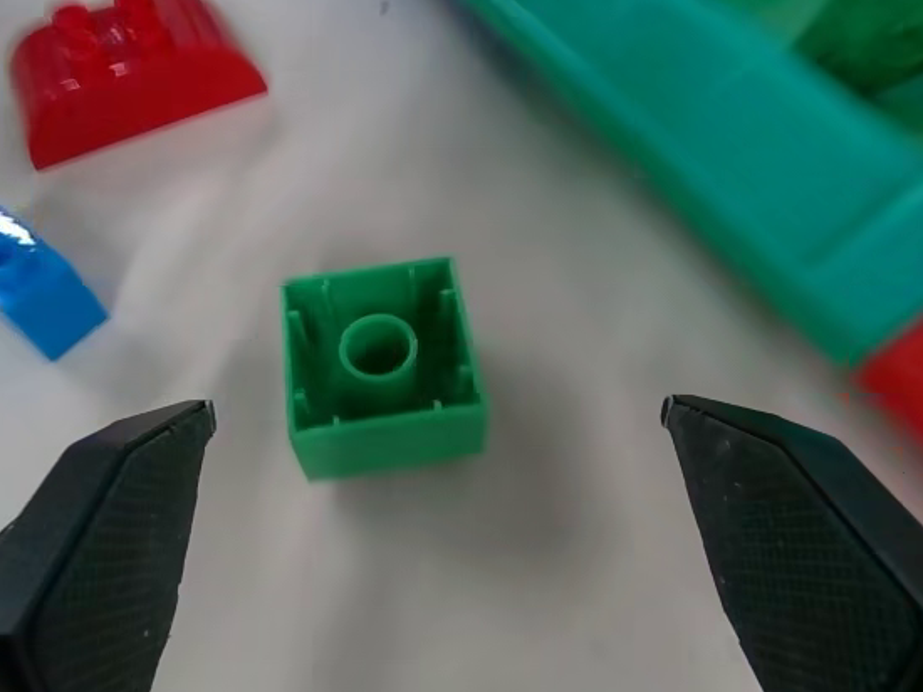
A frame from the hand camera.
Would a ruler show the red block seen at column 126, row 68 as wider than 0.06m? (Y/N) Answer: N.
Which one is more distant from the lens: the green block seen at column 383, row 387 or the red block seen at column 126, row 68? Answer: Probably the red block.
Estimate how far the green block seen at column 383, row 387 lies from the red block seen at column 126, row 68 in the physical scene. Answer: Somewhere around 0.110m.
